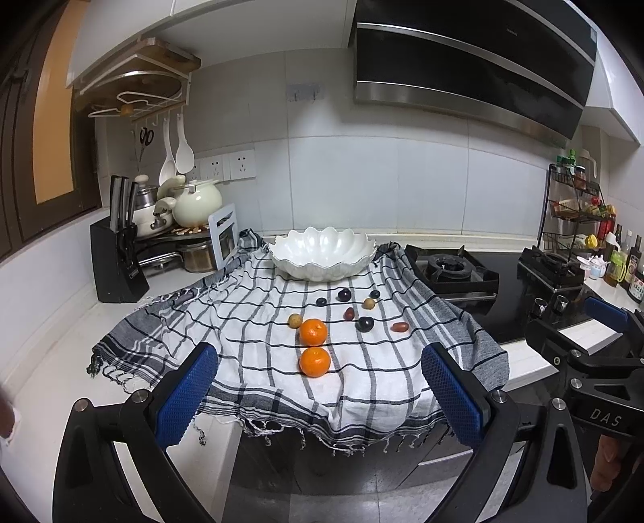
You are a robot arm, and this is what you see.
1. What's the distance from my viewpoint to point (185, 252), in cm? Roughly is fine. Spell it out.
Sixty-five centimetres.
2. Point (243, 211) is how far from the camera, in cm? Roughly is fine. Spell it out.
Seventy-seven centimetres.
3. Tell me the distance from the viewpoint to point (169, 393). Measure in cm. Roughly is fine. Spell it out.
Seven centimetres.
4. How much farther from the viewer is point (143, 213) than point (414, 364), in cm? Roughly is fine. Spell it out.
Twenty-four centimetres.
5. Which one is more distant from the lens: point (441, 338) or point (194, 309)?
Point (194, 309).
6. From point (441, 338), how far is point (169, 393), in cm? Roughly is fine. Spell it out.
Forty-two centimetres.
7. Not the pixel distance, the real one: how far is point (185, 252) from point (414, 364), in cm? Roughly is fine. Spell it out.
Sixty-five centimetres.
